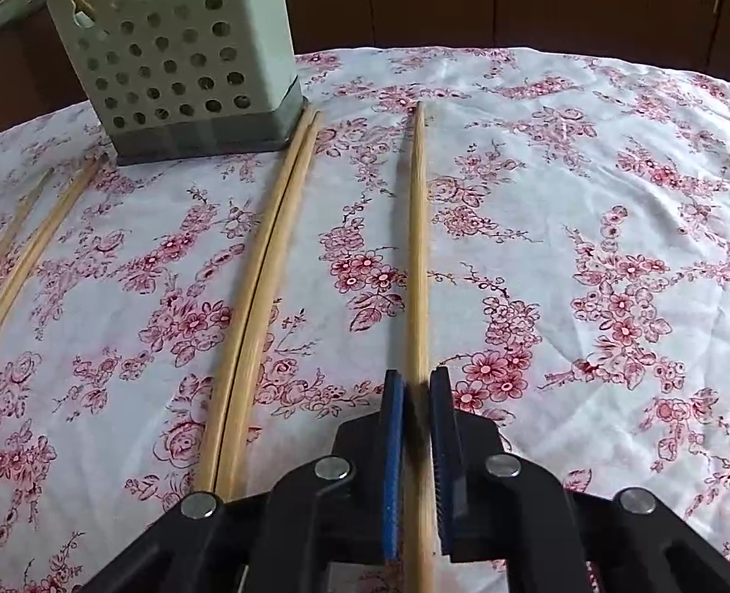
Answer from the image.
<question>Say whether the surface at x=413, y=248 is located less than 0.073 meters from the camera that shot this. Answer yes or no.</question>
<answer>no</answer>
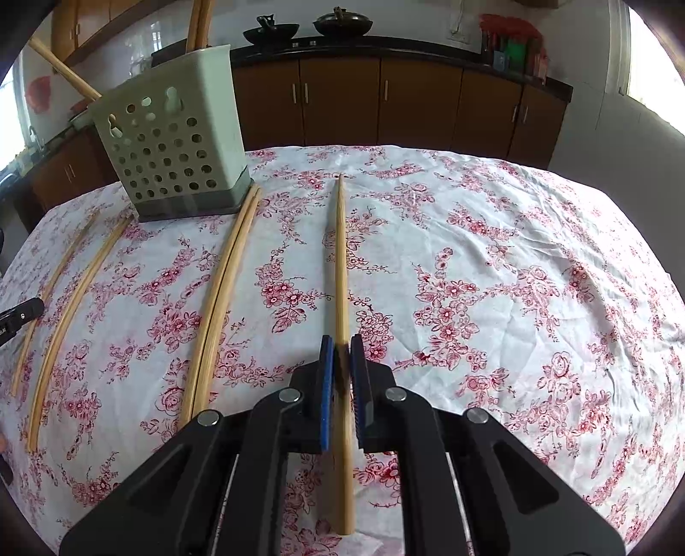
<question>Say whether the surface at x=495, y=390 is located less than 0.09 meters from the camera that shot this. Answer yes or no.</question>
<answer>no</answer>
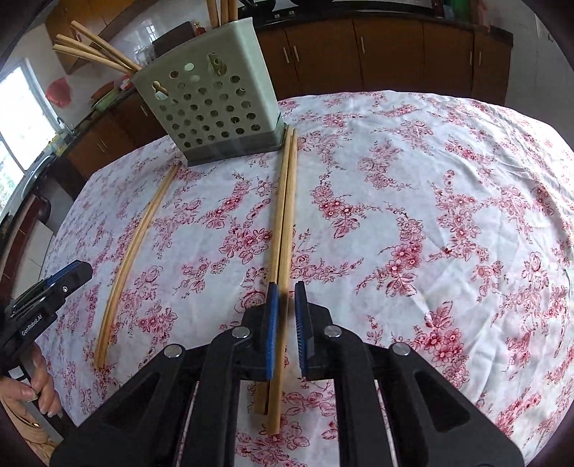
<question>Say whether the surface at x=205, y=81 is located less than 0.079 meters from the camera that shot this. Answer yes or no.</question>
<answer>no</answer>
